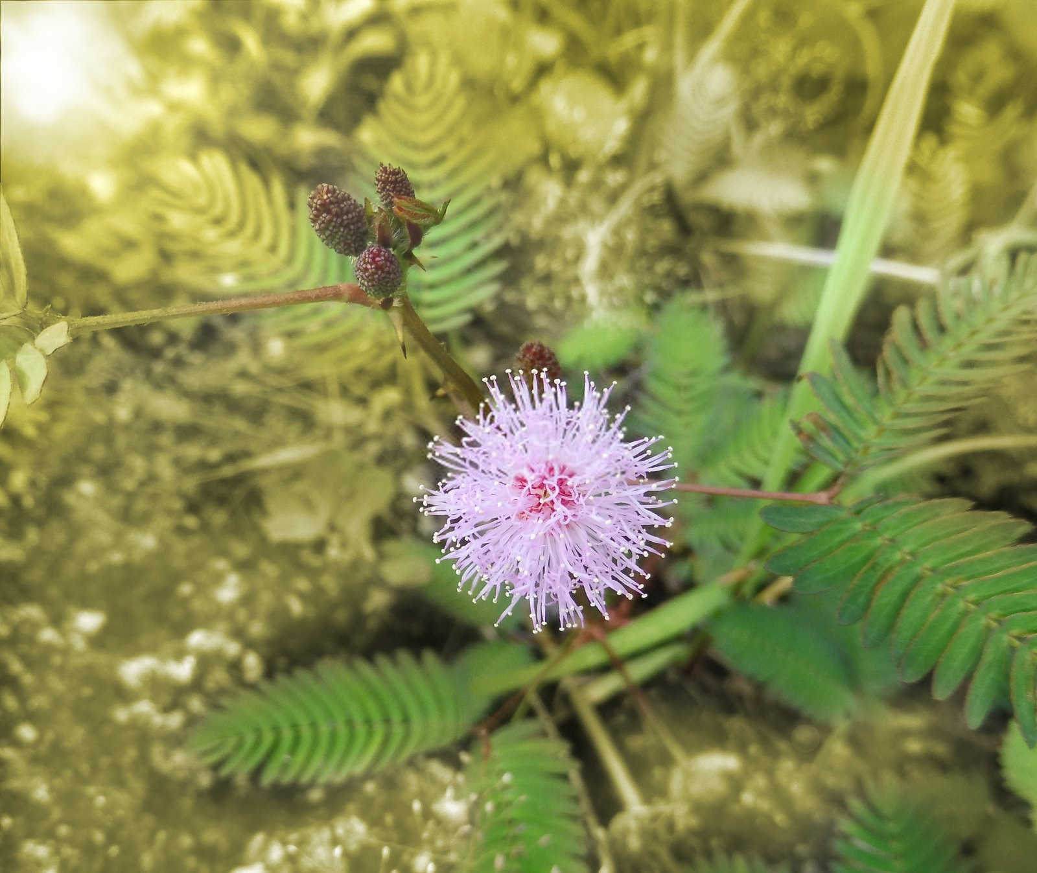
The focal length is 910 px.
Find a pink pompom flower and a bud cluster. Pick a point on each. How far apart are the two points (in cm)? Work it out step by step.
Pink pompom flower: pixel (547, 499), depth ≈ 8.5 cm
Bud cluster: pixel (376, 228), depth ≈ 7.3 cm
Difference in the image plane ≈ 2.7 cm
Depth difference = 8.5 - 7.3 = 1.2 cm
Distance = sqrt(difference in the image plane^2 + depth difference^2) = sqrt(2.7^2 + 1.2^2) = 3.0 cm
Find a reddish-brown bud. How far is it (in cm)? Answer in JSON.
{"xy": [338, 220], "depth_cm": 7.2}
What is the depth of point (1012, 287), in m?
0.087
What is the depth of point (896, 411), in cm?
8.8
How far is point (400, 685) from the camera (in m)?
0.111
